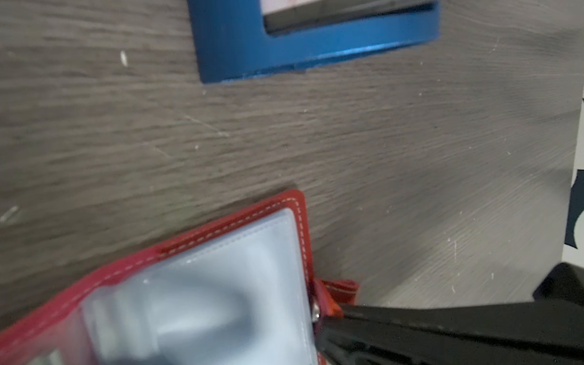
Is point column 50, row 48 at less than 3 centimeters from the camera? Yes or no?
No.
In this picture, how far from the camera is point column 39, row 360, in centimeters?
6.2 centimeters.
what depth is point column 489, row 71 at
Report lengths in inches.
9.9 inches.
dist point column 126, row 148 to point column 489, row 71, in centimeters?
25.4 centimeters.
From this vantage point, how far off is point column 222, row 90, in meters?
0.096 meters.
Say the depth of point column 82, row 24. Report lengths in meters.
0.068 meters.
